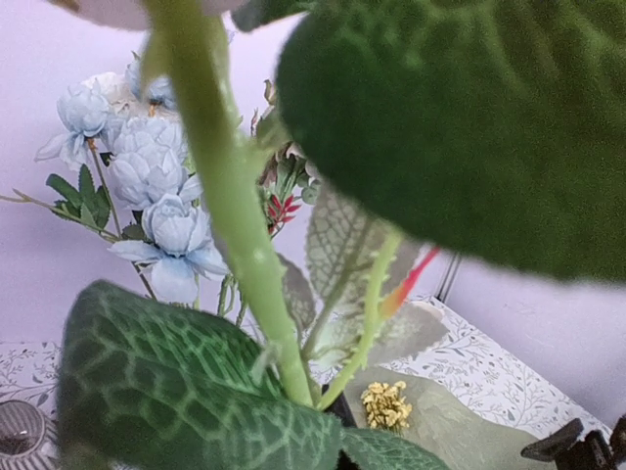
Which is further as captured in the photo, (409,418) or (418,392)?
(418,392)

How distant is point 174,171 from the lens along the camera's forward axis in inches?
8.08

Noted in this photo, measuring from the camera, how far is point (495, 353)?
71.0 cm

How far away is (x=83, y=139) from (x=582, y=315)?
967 mm

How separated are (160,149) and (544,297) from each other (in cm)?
89.3

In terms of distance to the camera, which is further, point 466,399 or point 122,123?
point 466,399

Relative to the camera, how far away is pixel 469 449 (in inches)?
17.01

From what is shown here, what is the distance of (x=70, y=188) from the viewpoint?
0.211 meters

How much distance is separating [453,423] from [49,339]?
738 millimetres

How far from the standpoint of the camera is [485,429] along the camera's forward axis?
0.475 metres

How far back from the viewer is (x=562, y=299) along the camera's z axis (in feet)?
2.160

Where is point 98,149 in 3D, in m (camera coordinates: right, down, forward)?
(-0.165, -0.063, 0.218)

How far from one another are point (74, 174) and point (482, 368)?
871mm

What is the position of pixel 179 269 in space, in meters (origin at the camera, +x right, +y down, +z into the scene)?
(-0.084, 0.025, 0.203)

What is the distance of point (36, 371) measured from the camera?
0.383 meters

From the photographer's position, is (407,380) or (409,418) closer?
(409,418)

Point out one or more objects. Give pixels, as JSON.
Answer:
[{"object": "stem", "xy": [235, 215]}]

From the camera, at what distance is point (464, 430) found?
0.473 m
